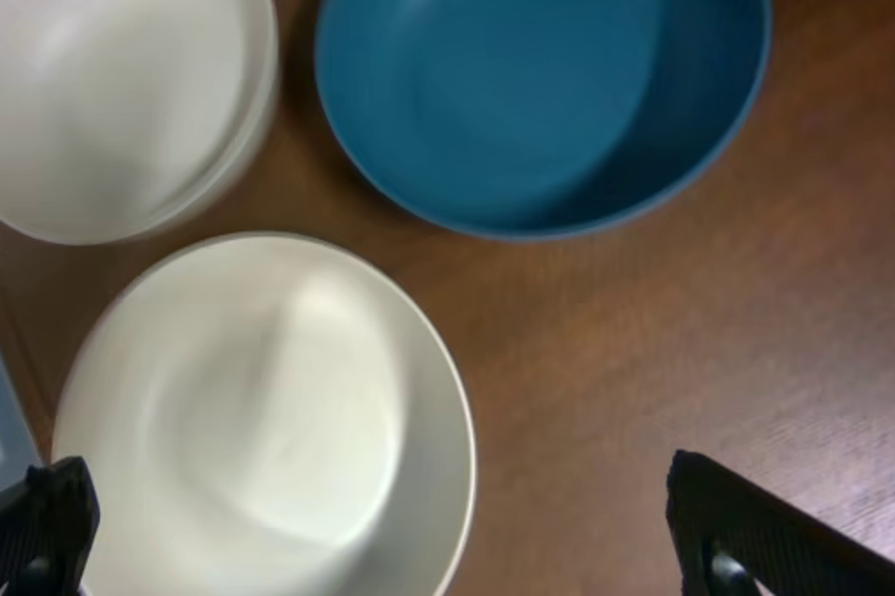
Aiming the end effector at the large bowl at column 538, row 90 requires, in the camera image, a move up.
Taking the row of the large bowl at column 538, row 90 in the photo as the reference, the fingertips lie below it.
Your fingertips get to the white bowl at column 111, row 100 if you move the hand 168 mm to the left, 25 mm up and 307 mm forward.
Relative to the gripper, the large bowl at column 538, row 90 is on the right.
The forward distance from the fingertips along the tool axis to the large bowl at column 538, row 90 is 249 mm.
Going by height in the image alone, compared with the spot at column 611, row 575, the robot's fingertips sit higher.
